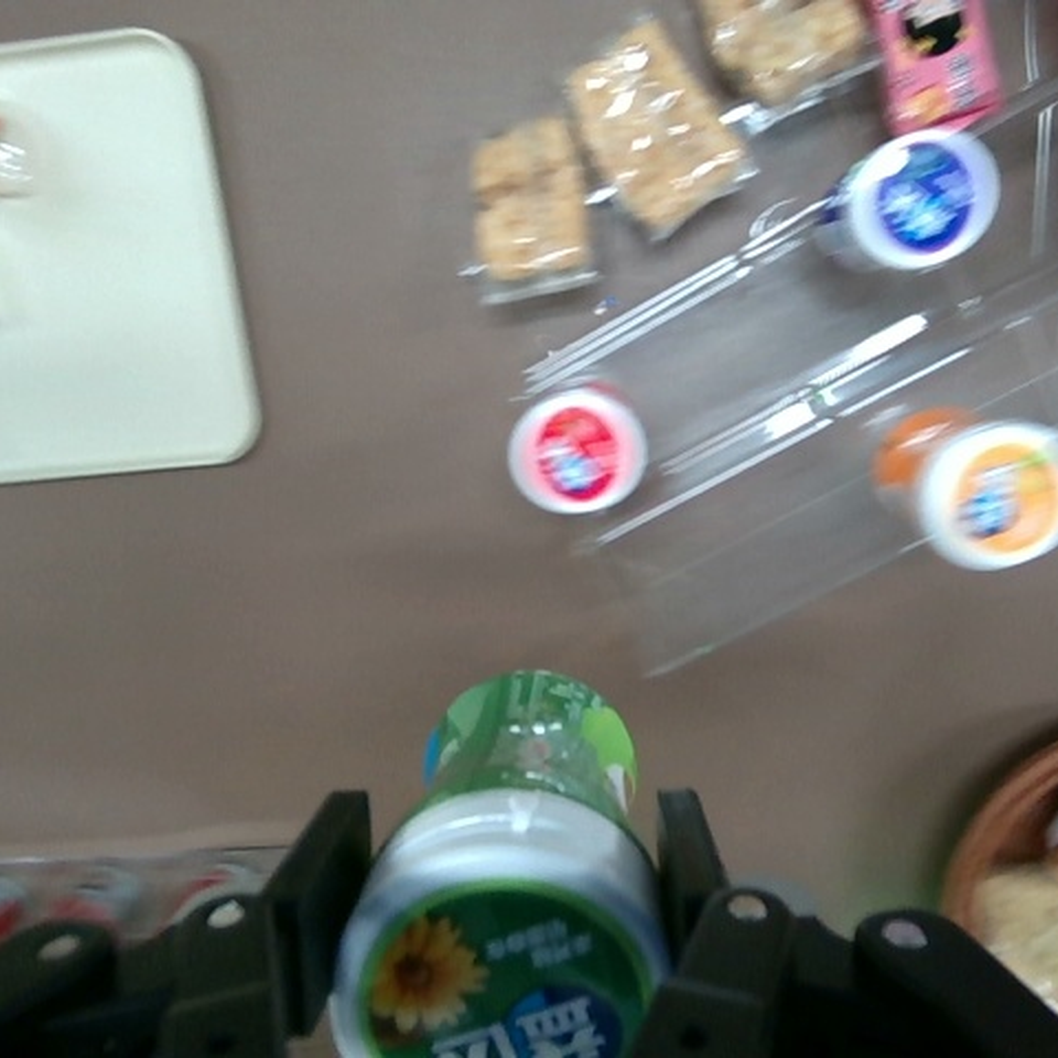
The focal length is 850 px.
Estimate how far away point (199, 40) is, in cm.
51.3
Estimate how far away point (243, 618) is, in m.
0.601
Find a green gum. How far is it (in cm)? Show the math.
Pixel: (512, 871)
Endpoints: (375, 864), (651, 864)
Apparent size = 651 − 375 = 276 px
True size ≈ 4.4 cm
Depth = focal length × true size / apparent size = 850 × 4.4 / 276 = 13.6 cm
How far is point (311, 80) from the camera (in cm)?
51.4
